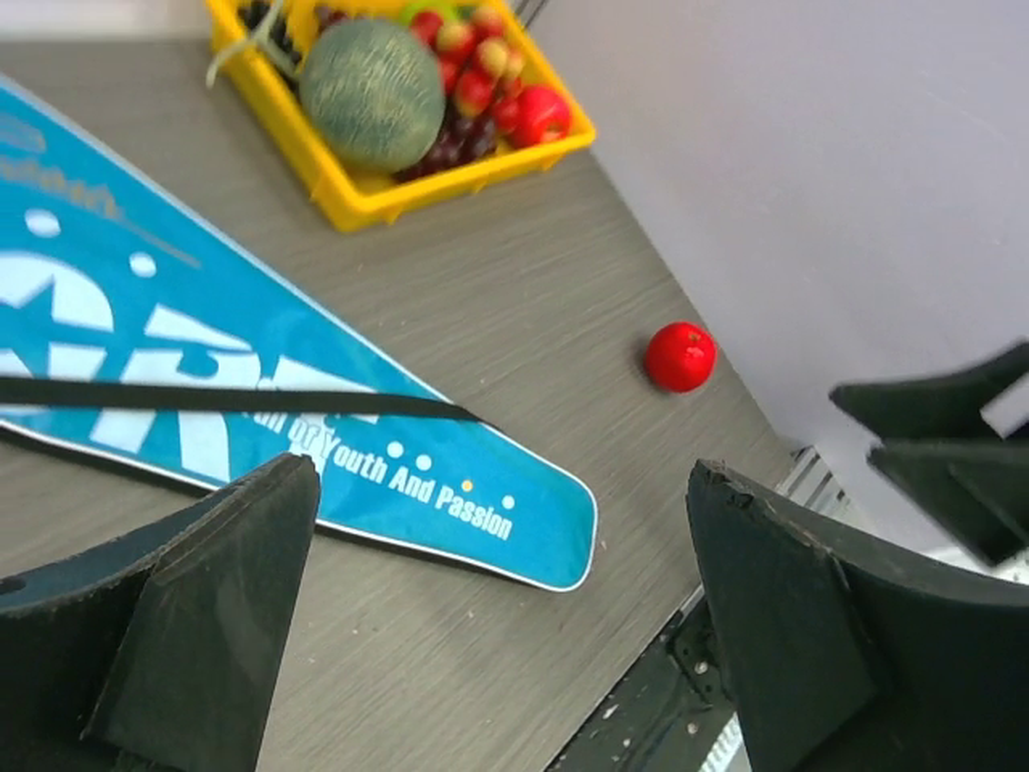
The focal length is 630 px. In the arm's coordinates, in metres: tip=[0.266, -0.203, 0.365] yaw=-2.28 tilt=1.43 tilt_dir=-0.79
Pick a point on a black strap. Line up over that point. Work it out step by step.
Black strap: at (49, 393)
Going straight down, the gripper lands at: (244, 652)
Offset right in the picture ~ -0.147 m
Offset up in the picture ~ 0.131 m
Picture right, in the arm's axes = (cos(yaw), sin(yaw)) = (cos(-2.28), sin(-2.28)) = (-0.651, -0.759)
Picture up, in the arm's axes = (-sin(yaw), cos(yaw)) = (0.759, -0.651)
Move = offset right * picture right + offset up * picture up = -0.147 * (-0.651, -0.759) + 0.131 * (0.759, -0.651) = (0.195, 0.026) m
New position = tip + move = (0.266, -0.203) + (0.195, 0.026) = (0.461, -0.177) m
Length of the move = sqrt(0.195**2 + 0.026**2) = 0.197 m
Lined up already (within 0.02 m)? 0.197 >= 0.02, so no
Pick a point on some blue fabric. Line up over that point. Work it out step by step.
Blue fabric: at (122, 290)
Going straight down, the gripper lands at: (244, 652)
Offset right in the picture ~ -0.130 m
Offset up in the picture ~ 0.214 m
Picture right, in the arm's axes = (cos(yaw), sin(yaw)) = (cos(-2.28), sin(-2.28)) = (-0.651, -0.759)
Picture up, in the arm's axes = (-sin(yaw), cos(yaw)) = (0.759, -0.651)
Move = offset right * picture right + offset up * picture up = -0.130 * (-0.651, -0.759) + 0.214 * (0.759, -0.651) = (0.247, -0.041) m
New position = tip + move = (0.266, -0.203) + (0.247, -0.041) = (0.513, -0.244) m
Length of the move = sqrt(0.247**2 + (-0.041)**2) = 0.250 m
Lined up already (within 0.02 m)? 0.250 >= 0.02, so no
